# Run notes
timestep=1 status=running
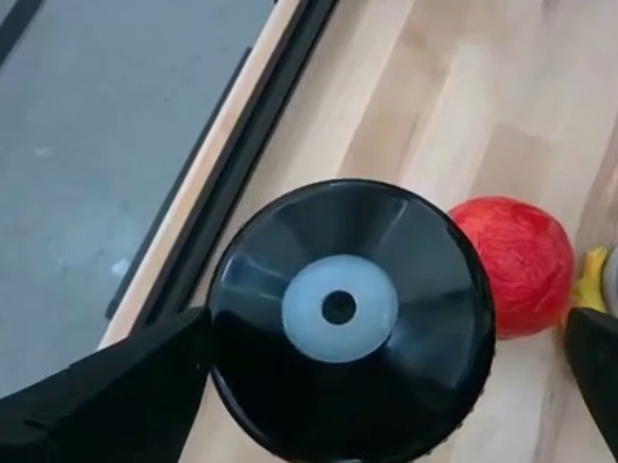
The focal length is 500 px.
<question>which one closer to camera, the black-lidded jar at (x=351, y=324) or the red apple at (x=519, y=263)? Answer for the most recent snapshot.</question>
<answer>black-lidded jar</answer>
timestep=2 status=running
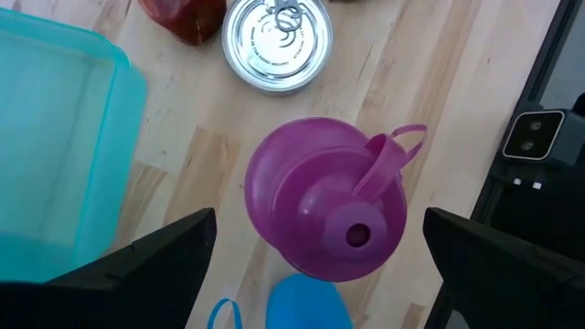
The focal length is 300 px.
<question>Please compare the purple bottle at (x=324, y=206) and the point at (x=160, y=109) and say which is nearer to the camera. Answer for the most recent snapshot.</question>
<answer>purple bottle at (x=324, y=206)</answer>
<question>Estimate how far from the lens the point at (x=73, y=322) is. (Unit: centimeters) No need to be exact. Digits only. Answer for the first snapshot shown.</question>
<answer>123</answer>
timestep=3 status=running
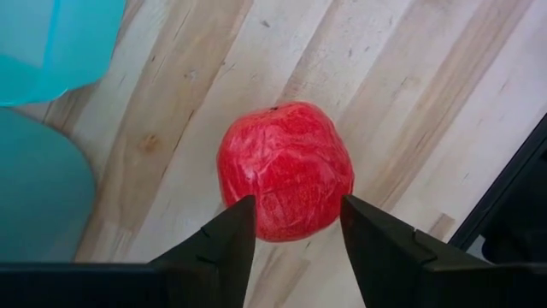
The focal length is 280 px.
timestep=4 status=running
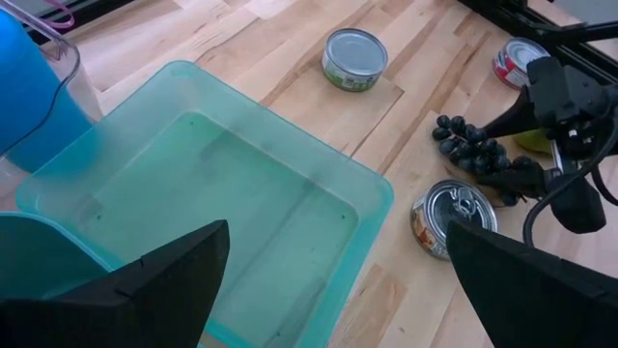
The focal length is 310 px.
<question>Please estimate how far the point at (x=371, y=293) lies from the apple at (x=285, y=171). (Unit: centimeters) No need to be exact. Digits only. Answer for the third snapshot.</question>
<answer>6</answer>
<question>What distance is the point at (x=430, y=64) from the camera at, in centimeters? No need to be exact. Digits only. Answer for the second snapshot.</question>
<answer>27</answer>
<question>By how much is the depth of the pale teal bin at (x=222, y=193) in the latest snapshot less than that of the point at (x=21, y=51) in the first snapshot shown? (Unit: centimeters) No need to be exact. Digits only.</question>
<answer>114</answer>
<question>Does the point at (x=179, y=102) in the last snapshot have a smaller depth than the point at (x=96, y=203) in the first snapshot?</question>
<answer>yes</answer>
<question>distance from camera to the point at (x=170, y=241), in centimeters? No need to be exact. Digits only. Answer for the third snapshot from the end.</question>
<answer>8</answer>
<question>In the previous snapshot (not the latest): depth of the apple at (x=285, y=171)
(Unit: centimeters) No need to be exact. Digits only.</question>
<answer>13</answer>
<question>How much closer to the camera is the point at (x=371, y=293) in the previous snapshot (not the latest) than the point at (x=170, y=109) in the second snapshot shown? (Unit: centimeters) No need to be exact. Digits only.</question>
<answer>18</answer>
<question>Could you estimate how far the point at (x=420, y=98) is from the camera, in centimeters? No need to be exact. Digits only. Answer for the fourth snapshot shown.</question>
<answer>45</answer>
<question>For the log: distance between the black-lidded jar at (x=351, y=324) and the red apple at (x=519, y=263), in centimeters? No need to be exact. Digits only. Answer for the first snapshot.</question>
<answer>16</answer>
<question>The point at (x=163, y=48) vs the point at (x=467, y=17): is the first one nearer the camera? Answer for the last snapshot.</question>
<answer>yes</answer>
